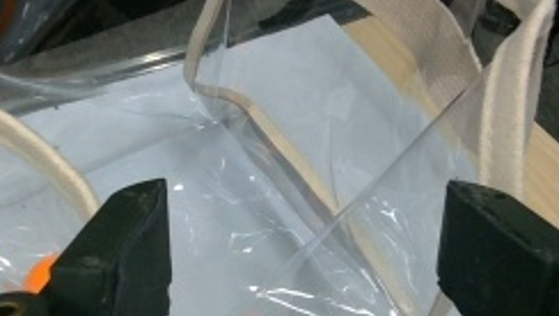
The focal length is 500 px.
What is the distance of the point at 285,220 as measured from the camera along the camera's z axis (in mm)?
325

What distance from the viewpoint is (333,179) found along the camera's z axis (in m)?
0.34

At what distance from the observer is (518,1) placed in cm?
14.1

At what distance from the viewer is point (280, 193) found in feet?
1.11

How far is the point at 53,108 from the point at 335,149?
0.21 meters

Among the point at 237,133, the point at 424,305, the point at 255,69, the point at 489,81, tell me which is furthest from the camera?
the point at 255,69

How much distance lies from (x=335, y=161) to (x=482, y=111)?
223 mm

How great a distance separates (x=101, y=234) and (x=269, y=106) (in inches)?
12.23

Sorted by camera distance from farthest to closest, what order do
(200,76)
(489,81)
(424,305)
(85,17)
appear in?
(200,76) > (424,305) > (85,17) > (489,81)

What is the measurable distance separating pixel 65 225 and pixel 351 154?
19.8 centimetres

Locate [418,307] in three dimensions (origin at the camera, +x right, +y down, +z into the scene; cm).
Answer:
(8.0, 8.7, 28.7)

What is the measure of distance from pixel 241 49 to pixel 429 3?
0.22 meters

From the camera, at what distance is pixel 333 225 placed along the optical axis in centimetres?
32.2

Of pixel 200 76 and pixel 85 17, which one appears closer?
pixel 85 17

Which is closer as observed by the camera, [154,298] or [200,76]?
[154,298]

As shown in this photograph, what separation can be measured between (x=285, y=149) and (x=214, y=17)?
10.4cm

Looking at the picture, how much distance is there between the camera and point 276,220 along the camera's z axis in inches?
12.76

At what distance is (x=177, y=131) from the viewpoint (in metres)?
0.36

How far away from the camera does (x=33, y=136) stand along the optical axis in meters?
0.12

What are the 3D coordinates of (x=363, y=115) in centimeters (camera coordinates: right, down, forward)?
(6.3, -3.2, 38.3)

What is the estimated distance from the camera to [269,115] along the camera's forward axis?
369 mm

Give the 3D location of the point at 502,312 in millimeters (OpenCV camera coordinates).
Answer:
(36, 25, 81)

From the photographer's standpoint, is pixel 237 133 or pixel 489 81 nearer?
pixel 489 81
